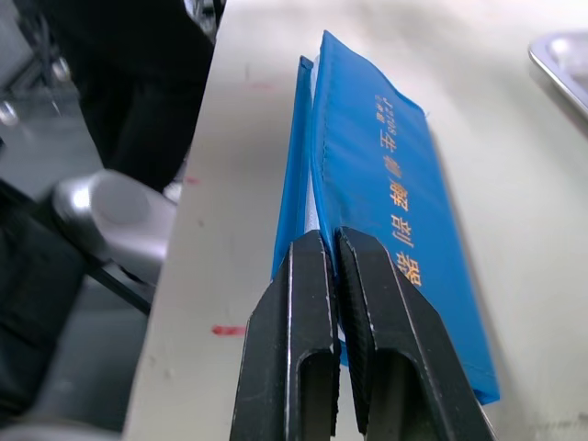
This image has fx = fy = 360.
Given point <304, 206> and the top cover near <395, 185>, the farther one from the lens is the top cover near <395, 185>.
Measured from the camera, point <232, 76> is 11.6 in away.
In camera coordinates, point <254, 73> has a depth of 11.7 in.
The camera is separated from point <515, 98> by 9.9 in.
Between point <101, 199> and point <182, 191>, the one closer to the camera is point <182, 191>.
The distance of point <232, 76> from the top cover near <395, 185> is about 7.9 in.
